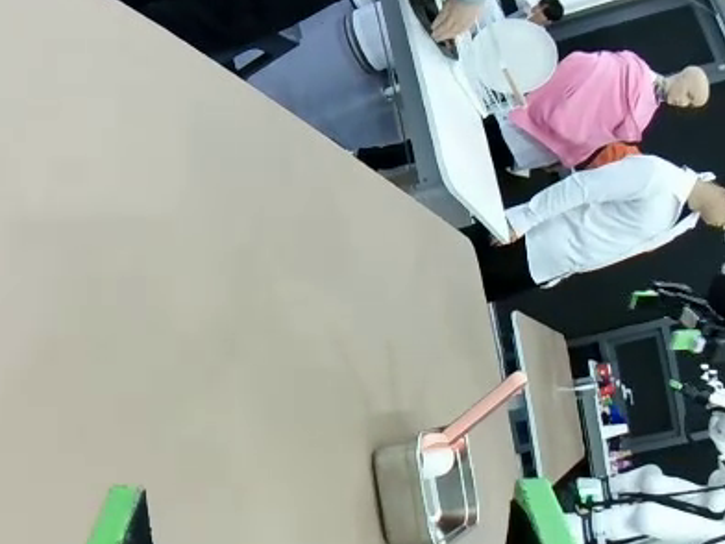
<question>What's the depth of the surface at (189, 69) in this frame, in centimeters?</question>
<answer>Looks like 54.2 cm.</answer>
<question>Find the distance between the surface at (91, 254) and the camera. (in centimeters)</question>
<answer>Roughly 38.8 cm.</answer>
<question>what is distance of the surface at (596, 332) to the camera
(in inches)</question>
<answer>Maybe 184.7 in.</answer>
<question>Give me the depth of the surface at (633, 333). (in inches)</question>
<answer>Its depth is about 180.3 in.</answer>
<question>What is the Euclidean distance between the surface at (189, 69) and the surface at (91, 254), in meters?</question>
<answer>My estimate is 0.225 m.</answer>
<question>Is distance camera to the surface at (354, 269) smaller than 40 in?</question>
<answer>yes</answer>
